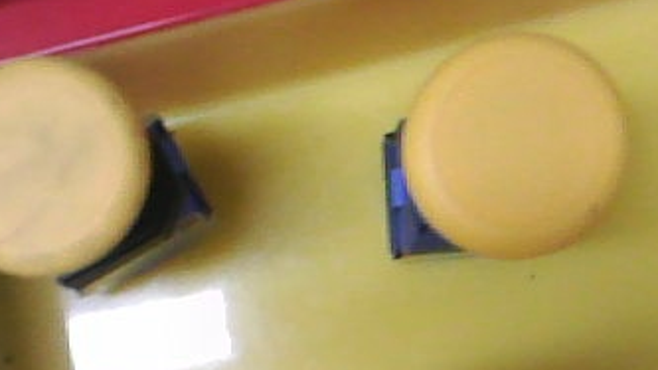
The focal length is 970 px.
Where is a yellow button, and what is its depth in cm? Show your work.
Location: (514, 135)
Edge pixels: (514, 34), (514, 256)
Size in pixels = 256 - 34 = 222 px
True size ≈ 3.9 cm
Distance from the camera = focal length · true size / size in pixels = 970 · 3.9 / 222 = 17.0 cm
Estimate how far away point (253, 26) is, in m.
0.222
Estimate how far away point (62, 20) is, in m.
0.217
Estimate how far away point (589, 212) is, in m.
0.169
